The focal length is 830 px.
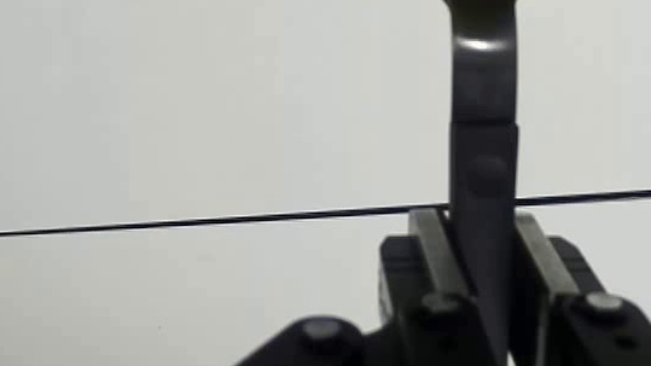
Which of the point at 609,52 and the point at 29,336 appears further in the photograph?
the point at 29,336

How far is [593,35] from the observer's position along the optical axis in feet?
1.130

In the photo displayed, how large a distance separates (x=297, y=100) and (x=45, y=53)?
12.7 cm

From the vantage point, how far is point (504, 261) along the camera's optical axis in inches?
6.04

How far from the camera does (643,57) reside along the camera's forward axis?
1.148 feet

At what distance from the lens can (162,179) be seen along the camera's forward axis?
468mm

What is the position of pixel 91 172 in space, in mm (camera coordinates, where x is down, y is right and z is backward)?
(-6, -135, -473)

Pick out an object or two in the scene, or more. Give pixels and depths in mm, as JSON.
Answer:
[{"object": "silver spoon", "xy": [482, 73], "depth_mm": 148}]

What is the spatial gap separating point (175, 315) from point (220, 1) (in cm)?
29.6

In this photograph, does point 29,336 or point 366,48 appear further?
point 29,336

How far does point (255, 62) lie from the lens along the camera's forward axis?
1.266 feet

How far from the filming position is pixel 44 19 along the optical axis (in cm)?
38.5

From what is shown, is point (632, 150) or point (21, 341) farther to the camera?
point (21, 341)

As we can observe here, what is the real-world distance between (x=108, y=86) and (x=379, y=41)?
0.143 metres

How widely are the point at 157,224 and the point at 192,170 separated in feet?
0.216

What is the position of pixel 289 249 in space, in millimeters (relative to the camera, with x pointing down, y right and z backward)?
(40, -22, -504)

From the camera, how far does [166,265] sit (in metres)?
0.539

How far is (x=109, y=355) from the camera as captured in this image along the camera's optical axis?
2.178 ft
